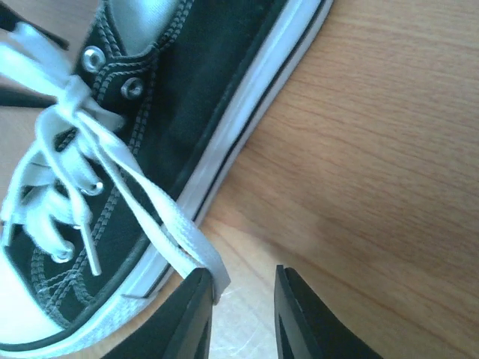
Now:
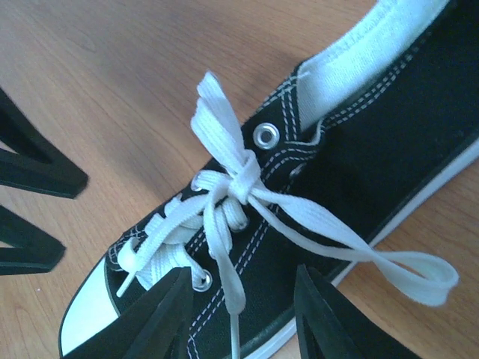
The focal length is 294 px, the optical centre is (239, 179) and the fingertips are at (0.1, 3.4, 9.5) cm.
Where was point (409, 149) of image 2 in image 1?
[224, 39]
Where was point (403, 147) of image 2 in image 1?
[218, 40]
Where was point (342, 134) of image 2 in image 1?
[177, 47]
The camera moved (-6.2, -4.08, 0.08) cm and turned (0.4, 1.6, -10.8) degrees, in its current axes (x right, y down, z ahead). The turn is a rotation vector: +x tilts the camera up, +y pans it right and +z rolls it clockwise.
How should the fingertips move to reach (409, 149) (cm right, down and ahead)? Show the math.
In image 1: (224, 39)
Lens distortion: small
Corrected for the turn = (224, 39) rotated by (-0.4, -1.6, 10.8) degrees = (242, 40)
Shift in x = 242 - 409 = -167 px
Pixels from centre = 242 - 239 = 3 px
Depth = (focal length * move right - pixels from centre * move ahead) / shift = (294 * (-6.2) - 3 * 0.08) / (-167) = (-1822.8 - 0.24) / (-167) = -1823.04 / (-167) = 10.9 cm
Right of the camera = (x - centre x) * depth / focal length = (409 - 239) * 10.9 / 294 = 6.3 cm
Down from the camera = (y - centre y) * depth / focal length = (149 - 179) * 10.9 / 294 = -1.1 cm
From the fingertips = (right, down, depth) - fingertips = (6.3, -1.1, 10.9) - (0.1, 3.4, 9.5) = (6.2, -4.5, 1.4) cm
Between the fingers? no
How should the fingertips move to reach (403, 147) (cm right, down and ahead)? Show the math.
In image 1: (218, 40)
Lens distortion: small
Corrected for the turn = (218, 40) rotated by (-0.4, -1.6, 10.8) degrees = (236, 40)
Shift in x = 236 - 403 = -167 px
Pixels from centre = 236 - 239 = -3 px
Depth = (focal length * move right - pixels from centre * move ahead) / shift = (294 * (-6.2) - (-3) * 0.08) / (-167) = (-1822.8 - (-0.24)) / (-167) = -1822.56 / (-167) = 10.9 cm
Right of the camera = (x - centre x) * depth / focal length = (403 - 239) * 10.9 / 294 = 6.1 cm
Down from the camera = (y - centre y) * depth / focal length = (147 - 179) * 10.9 / 294 = -1.2 cm
From the fingertips = (right, down, depth) - fingertips = (6.1, -1.2, 10.9) - (0.1, 3.4, 9.5) = (6.0, -4.6, 1.4) cm
Between the fingers? no
